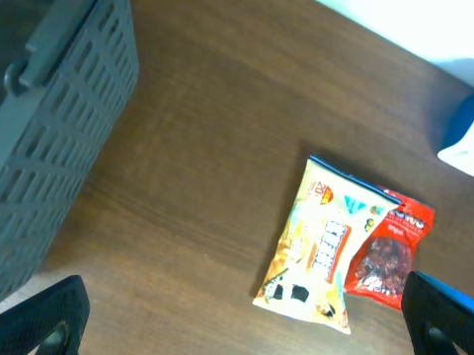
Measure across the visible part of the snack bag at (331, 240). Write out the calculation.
Physical size ≈ 20.4 cm
Endpoints: (301, 319), (355, 178)
Apparent size = √((355 - 301)² + (319 - 178)²) = 151 px
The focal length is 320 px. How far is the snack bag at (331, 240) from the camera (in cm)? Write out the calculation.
Depth = focal length × physical size / apparent size = 320 × 20.4 / 151 = 43.2 cm
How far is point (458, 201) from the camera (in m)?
0.51
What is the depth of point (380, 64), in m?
0.51
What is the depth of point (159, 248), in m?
0.44
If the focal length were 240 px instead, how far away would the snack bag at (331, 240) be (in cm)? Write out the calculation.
Depth = focal length × physical size / apparent size = 240 × 20.4 / 151 = 32.4 cm
